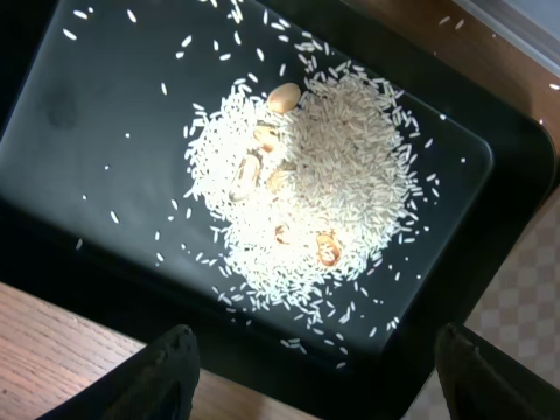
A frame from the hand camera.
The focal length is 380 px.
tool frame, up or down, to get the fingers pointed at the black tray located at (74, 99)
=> Up.
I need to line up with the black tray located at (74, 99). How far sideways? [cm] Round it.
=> Left: 13 centimetres.
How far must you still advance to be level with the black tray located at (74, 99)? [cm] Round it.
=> 13 centimetres.
